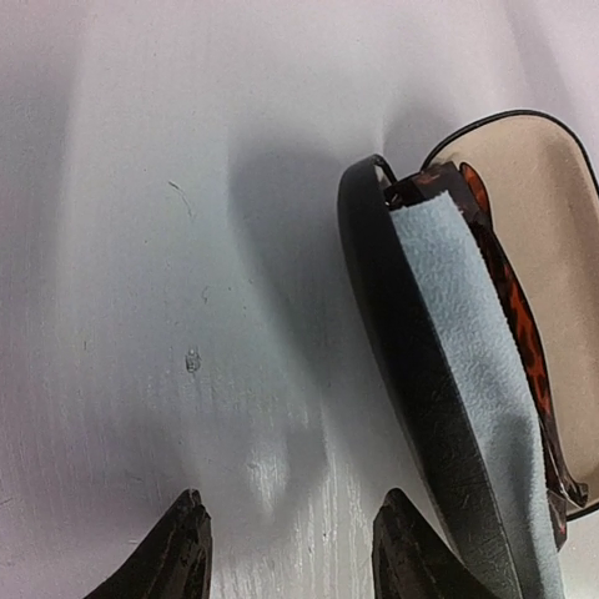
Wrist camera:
Give the distance from the end effector fingertips to the light blue cloth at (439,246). (Unit: inches) Roughly is fine. Digits only. Answer: 3
